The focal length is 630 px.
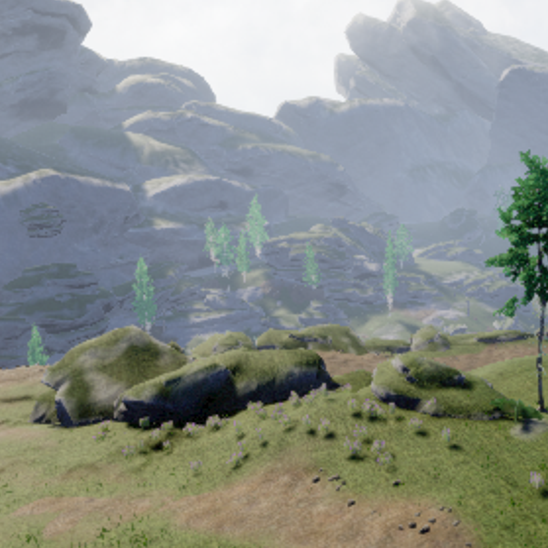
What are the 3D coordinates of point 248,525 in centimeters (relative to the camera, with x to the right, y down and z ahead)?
(-64, 917, 2564)

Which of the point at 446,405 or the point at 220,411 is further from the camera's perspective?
the point at 220,411

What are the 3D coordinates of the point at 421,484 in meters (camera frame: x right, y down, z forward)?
(5.83, 7.90, 24.89)

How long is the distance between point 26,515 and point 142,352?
1552 cm

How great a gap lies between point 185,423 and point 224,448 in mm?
5448

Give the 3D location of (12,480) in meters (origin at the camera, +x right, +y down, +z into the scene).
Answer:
(-12.63, 9.99, 36.27)

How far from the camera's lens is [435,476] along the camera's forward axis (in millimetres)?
24741

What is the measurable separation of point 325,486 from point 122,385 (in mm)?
20294

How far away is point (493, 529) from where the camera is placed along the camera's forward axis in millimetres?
21546

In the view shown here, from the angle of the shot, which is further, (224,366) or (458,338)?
(458,338)

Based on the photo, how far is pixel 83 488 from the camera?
33.3m

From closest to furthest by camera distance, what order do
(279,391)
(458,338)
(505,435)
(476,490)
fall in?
(476,490) < (505,435) < (279,391) < (458,338)

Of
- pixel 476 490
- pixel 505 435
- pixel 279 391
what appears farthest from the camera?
pixel 279 391

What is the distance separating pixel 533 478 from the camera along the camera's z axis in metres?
23.2

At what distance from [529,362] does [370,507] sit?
18550mm

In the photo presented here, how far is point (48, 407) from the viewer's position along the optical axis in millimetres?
47799

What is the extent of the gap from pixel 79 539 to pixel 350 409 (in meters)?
12.1

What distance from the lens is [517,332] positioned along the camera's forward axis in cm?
6718

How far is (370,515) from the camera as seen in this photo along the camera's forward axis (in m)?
24.0

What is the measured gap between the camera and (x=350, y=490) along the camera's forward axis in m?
25.9

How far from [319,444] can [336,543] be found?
671 centimetres

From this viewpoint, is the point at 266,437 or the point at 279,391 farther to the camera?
the point at 279,391

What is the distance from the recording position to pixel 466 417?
93.8 feet
